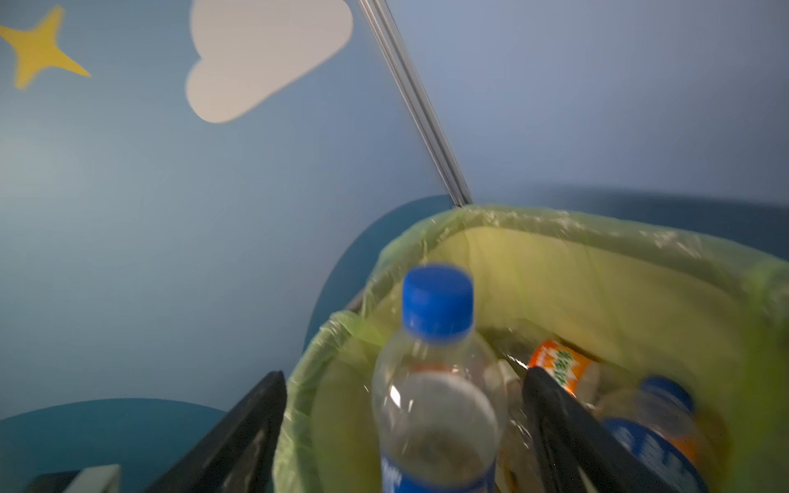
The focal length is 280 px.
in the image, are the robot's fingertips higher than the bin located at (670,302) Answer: no
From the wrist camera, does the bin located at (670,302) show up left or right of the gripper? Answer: right
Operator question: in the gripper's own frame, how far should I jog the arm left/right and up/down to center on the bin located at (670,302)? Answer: right: 17.4 cm / down: 3.1 cm
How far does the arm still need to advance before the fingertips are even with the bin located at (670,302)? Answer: 7.2 cm
